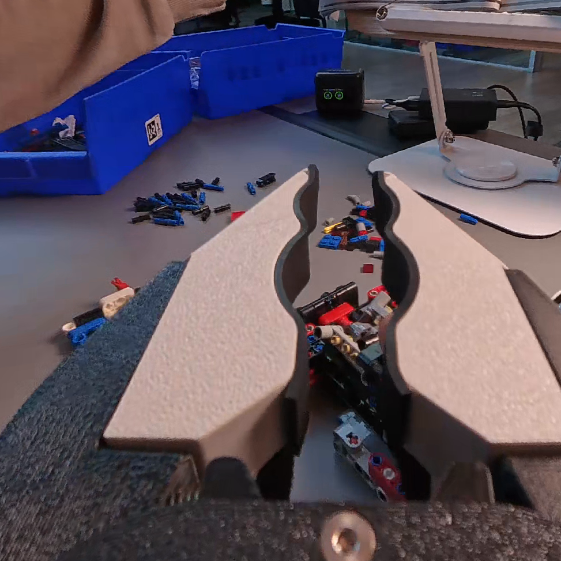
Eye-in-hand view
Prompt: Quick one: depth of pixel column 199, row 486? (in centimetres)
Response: ~7.0 centimetres

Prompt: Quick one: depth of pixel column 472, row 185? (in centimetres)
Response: ~43.4 centimetres

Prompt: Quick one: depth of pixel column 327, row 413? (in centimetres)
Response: ~25.5 centimetres

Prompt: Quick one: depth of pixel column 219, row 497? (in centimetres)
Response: ~6.3 centimetres

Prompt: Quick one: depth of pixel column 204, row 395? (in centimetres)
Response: ~7.4 centimetres

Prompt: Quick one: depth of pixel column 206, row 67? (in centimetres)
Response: ~66.3 centimetres

